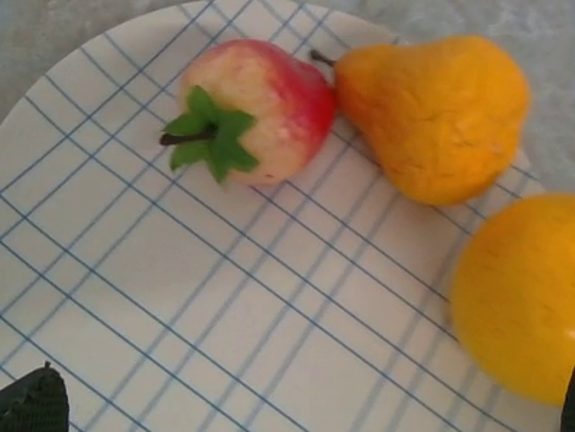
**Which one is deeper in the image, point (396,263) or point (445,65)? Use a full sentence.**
Of the pair point (445,65) and point (396,263), the one farther out is point (396,263).

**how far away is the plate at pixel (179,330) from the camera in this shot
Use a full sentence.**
Measured from the camera, the plate at pixel (179,330) is 215 mm away.

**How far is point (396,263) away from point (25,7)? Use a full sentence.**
Point (396,263) and point (25,7) sit about 201 mm from each other.

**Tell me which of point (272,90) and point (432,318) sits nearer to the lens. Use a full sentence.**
Of point (432,318) and point (272,90), the one nearer the lens is point (272,90).

